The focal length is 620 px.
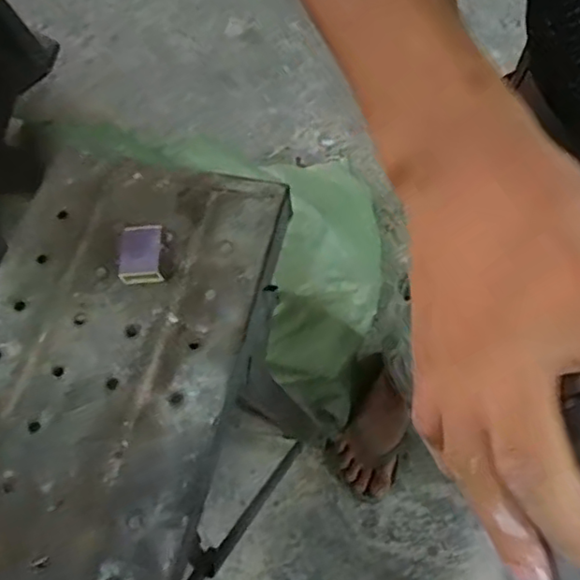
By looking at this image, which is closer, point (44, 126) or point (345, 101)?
point (44, 126)

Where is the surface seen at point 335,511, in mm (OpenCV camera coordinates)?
(84, 408, 1139)

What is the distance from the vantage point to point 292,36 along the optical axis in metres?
1.597

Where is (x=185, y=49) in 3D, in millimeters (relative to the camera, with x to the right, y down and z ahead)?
(-271, -626, 1607)

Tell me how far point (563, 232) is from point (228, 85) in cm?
144.1

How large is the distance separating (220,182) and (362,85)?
0.370m

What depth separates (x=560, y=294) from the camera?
19.0 cm

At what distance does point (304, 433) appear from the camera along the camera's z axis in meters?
1.124

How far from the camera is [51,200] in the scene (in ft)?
2.018

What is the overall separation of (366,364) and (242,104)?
71.3 centimetres

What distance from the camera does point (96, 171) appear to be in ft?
2.084

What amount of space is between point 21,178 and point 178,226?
0.749 m

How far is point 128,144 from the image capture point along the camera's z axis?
4.466 ft

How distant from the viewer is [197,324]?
554 mm

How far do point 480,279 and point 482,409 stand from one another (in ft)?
0.143

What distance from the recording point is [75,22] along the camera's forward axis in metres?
1.681

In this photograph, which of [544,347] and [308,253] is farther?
[308,253]

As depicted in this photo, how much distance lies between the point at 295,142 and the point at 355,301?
517 millimetres

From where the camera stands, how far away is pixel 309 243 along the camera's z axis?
3.569ft

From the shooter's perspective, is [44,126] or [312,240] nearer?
[312,240]

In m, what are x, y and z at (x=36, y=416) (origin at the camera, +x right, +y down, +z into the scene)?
(-0.216, 0.108, 0.527)

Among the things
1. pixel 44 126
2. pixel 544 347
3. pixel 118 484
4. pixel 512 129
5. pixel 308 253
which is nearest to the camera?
pixel 544 347

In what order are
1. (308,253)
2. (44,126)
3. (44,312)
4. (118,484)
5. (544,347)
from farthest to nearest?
(44,126) > (308,253) > (44,312) > (118,484) > (544,347)
